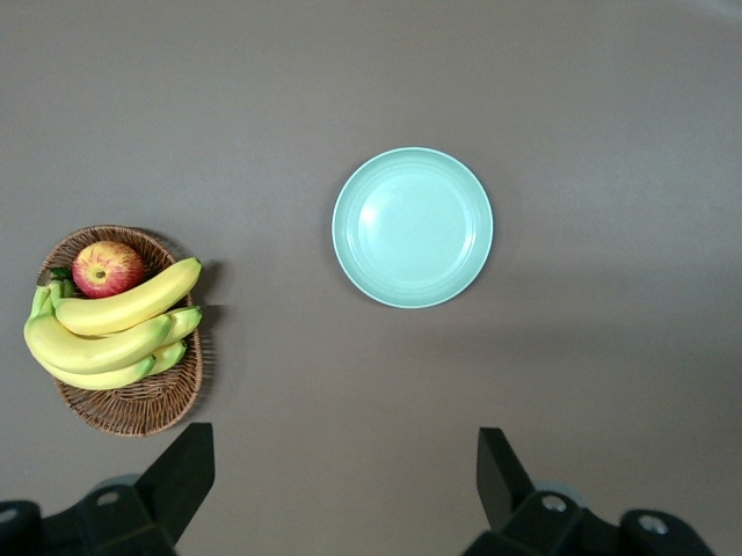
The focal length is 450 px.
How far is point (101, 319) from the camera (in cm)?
51.5
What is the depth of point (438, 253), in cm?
57.5
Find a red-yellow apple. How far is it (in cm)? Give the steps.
Location: (108, 266)
Edges: (101, 241), (114, 295)
Span in pixels = sqrt((114 - 101)^2 + (295 - 241)^2) = 56 px
Physical span: about 6.6 cm
Distance from the camera = focal length * physical span / span in pixels = 450 * 6.6 / 56 = 53.0 cm
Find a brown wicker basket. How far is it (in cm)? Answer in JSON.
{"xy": [140, 405], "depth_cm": 60.8}
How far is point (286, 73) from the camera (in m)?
0.562
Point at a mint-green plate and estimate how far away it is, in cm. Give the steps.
Location: (414, 227)
Edges: (332, 228), (493, 228)
Span in pixels = 493 - 332 = 161 px
Physical span: about 20.0 cm
Distance from the camera = focal length * physical span / span in pixels = 450 * 20.0 / 161 = 55.9 cm
